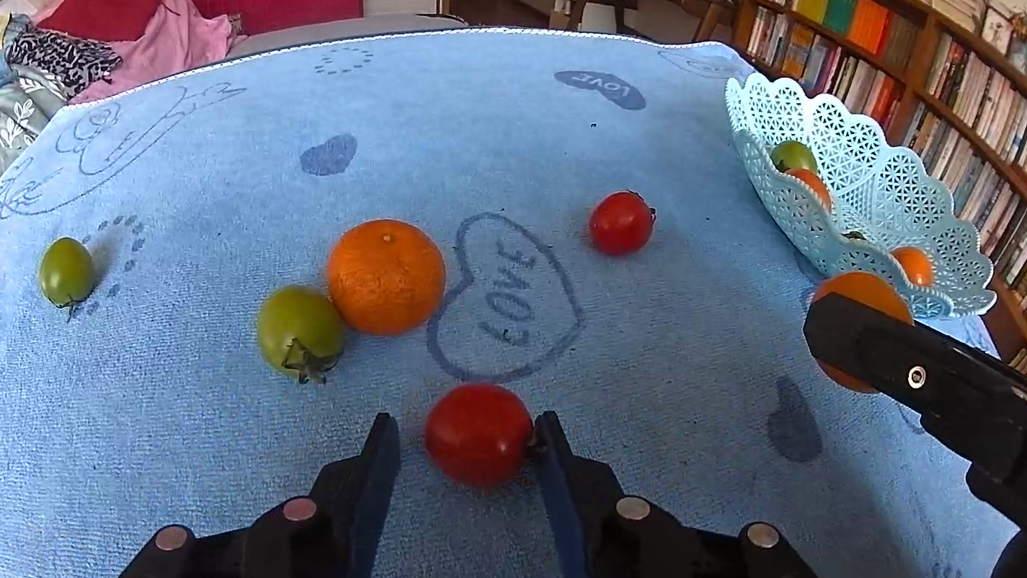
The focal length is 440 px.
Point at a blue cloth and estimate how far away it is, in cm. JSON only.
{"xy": [108, 452], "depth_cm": 10.8}
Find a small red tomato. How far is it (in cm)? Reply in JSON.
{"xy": [480, 426], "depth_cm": 10.9}
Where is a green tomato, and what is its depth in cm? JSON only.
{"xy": [300, 325], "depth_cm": 12.5}
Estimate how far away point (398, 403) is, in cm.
13.5
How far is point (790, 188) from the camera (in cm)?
15.2
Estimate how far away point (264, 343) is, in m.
0.125
